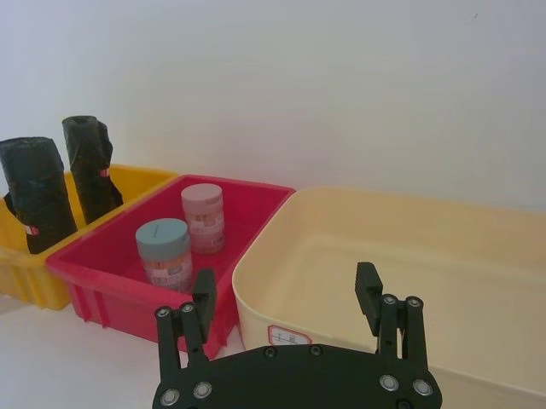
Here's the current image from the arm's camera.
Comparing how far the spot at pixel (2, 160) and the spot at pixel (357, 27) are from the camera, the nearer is the spot at pixel (2, 160).
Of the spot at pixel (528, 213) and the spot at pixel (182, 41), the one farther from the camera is the spot at pixel (182, 41).
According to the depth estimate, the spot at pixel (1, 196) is 23.3 inches from the camera.
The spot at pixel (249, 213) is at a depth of 18.8 inches.
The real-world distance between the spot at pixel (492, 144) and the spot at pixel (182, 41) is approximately 17.6 inches.
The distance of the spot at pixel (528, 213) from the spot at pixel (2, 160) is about 22.1 inches.
